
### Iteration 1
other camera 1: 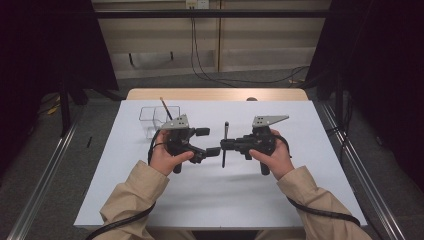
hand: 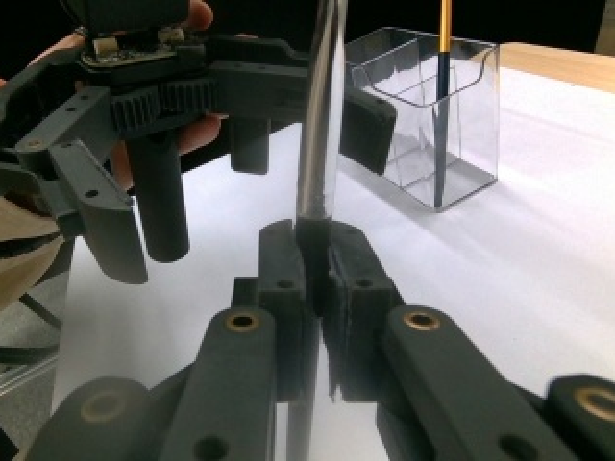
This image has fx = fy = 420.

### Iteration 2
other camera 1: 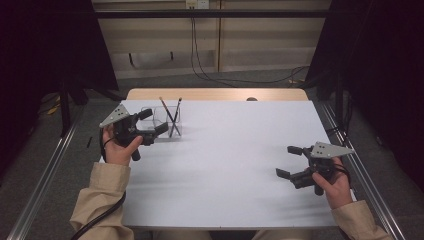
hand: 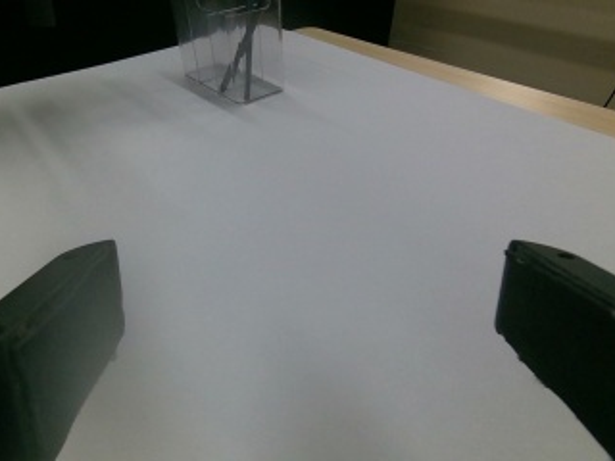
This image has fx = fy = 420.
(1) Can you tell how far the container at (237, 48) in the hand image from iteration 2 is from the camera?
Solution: Close to 38.9 centimeters.
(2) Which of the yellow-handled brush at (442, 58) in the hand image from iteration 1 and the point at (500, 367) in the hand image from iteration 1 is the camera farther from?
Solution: My answer is the yellow-handled brush at (442, 58) in the hand image from iteration 1.
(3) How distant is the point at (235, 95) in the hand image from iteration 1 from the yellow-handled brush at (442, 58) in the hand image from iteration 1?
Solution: They're about 19.4 centimeters apart.
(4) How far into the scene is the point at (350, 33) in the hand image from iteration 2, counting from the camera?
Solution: Its depth is about 125.3 centimeters.
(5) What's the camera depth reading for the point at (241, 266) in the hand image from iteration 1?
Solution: Approximately 32.8 centimeters.
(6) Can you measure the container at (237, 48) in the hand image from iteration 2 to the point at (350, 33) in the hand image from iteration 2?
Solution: About 97.8 centimeters.
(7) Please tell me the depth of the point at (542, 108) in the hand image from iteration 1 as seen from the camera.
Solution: The point at (542, 108) in the hand image from iteration 1 sits about 37.9 centimeters away.
